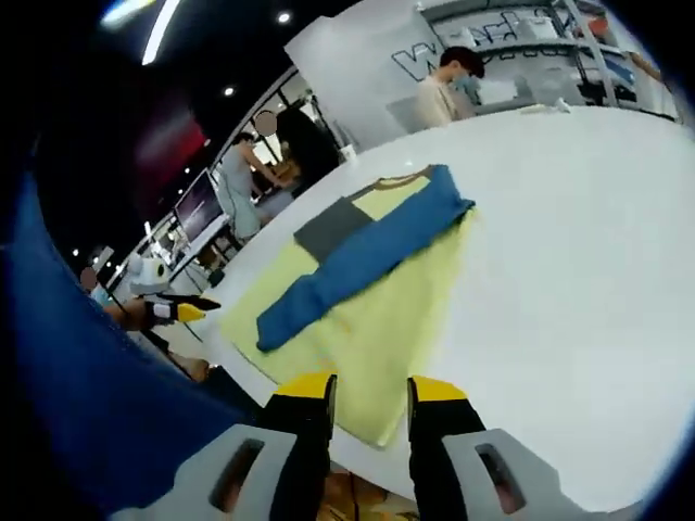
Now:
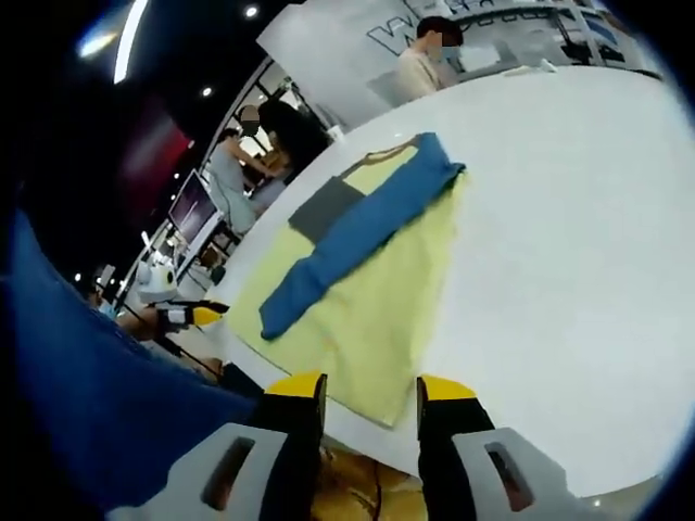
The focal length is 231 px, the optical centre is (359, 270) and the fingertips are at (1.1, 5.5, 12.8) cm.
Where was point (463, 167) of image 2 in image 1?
[472, 204]
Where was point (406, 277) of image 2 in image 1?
[409, 306]
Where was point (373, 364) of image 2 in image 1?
[369, 387]
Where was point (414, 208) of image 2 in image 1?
[421, 240]
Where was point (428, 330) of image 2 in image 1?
[426, 358]
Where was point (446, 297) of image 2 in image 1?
[447, 329]
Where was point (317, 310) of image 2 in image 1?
[317, 329]
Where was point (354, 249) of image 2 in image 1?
[359, 272]
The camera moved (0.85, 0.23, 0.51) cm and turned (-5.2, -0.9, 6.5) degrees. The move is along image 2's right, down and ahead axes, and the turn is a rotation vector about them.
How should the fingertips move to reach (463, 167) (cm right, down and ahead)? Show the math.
Same point in image 1: (472, 204)
Lens distortion: too large to triangulate
Estimated depth ≈ 21.2 cm
Right of the camera ≈ 11.1 cm
Down from the camera ≈ -11.1 cm
Offset = (right, down, depth) − fingertips = (11.1, -11.1, 21.2) − (1.1, 5.5, 12.8) = (10.0, -16.6, 8.4) cm
Is that point where the fingertips would close? no
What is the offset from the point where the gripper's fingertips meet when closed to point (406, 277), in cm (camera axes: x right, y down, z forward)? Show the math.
Same point in image 1: (409, 306)
Lens distortion: small
Corrected for the turn = (409, 306) rotated by (5.2, 0.9, -6.5) degrees = (415, 279)
Disparity in x = 415 − 406 = 9 px, too small to triangulate
Estimated depth ≈ 18.3 cm
Right of the camera = (x − centre x) × depth / focal length = (406 − 359) × 18.3 / 231 = 3.7 cm
Down from the camera = (y − centre y) × depth / focal length = (277 − 270) × 18.3 / 231 = 0.6 cm
Offset = (right, down, depth) − fingertips = (3.7, 0.6, 18.3) − (1.1, 5.5, 12.8) = (2.6, -4.9, 5.5) cm
Is that point where the fingertips would close? no
